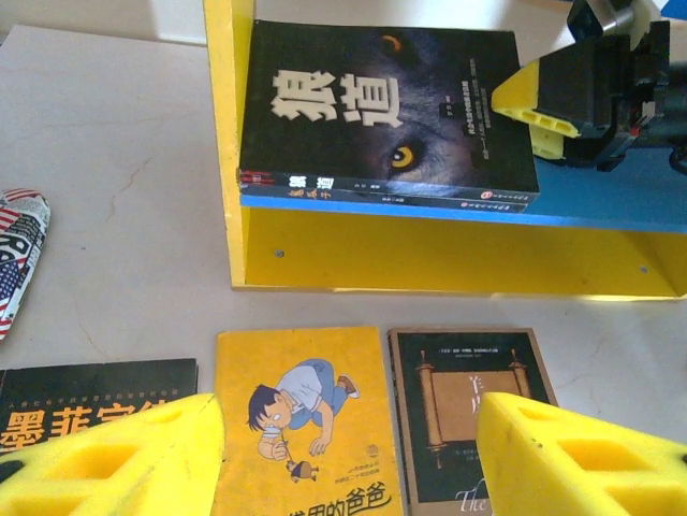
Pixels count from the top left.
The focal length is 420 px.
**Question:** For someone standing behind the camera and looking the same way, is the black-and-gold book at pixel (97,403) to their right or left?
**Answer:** left

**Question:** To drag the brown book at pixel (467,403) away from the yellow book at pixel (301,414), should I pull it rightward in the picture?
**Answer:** yes

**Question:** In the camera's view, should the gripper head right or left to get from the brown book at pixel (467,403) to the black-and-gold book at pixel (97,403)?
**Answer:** left

